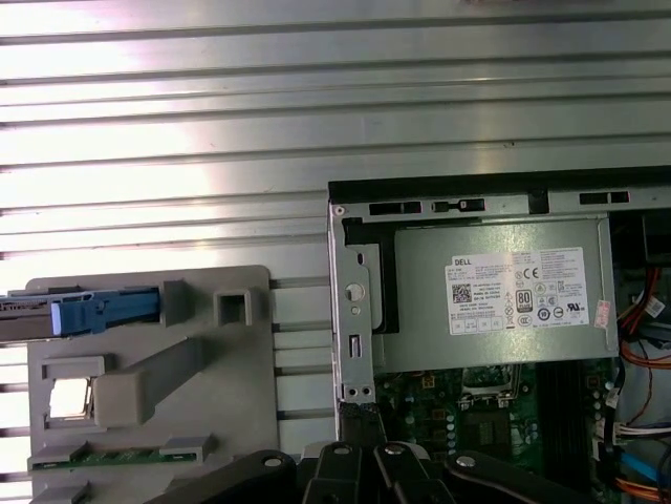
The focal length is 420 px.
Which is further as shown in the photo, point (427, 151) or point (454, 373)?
point (427, 151)

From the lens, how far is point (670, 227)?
0.229 metres

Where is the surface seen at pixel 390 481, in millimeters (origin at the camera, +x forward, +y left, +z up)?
(97, -13, -53)

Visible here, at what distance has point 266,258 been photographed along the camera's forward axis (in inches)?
14.90

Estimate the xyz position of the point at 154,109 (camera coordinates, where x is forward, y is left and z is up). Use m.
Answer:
(0.380, 0.167, 0.136)

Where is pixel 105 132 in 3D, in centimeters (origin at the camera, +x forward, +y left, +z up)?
(37.9, 21.3, 11.4)

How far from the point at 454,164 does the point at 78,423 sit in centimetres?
40.5

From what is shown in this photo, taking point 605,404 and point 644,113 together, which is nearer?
point 605,404

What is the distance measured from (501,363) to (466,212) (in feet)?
0.276

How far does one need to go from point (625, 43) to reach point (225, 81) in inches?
14.96

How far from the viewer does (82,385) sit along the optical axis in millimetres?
357

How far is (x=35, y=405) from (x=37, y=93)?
0.283 meters

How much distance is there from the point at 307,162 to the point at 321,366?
0.187 m

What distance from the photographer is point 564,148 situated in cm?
38.7

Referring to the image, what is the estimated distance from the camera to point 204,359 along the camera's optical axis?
14.50 inches

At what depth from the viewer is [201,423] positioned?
367 mm

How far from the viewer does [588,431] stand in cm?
35.6

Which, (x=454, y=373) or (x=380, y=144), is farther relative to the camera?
(x=380, y=144)

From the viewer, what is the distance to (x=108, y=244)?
1.235 ft

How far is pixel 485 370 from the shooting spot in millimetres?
361

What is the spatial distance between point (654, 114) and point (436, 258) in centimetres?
32.9
